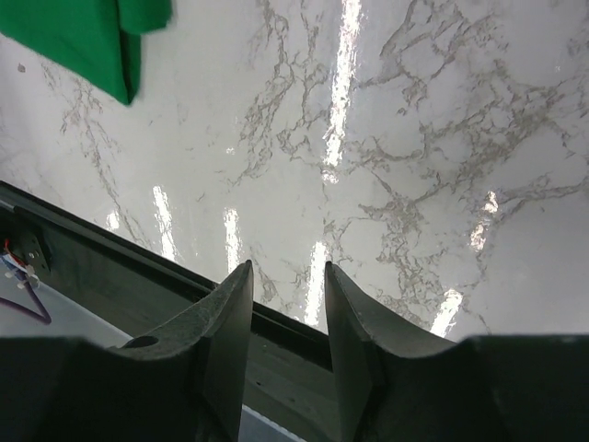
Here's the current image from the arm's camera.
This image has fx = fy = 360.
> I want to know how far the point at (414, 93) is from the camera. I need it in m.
0.159
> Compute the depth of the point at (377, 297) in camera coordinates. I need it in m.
0.224
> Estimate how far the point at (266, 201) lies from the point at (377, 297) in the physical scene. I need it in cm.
9.3
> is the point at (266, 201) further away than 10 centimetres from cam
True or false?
True
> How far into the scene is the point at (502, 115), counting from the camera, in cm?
14.6
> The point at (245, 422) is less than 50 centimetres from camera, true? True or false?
True
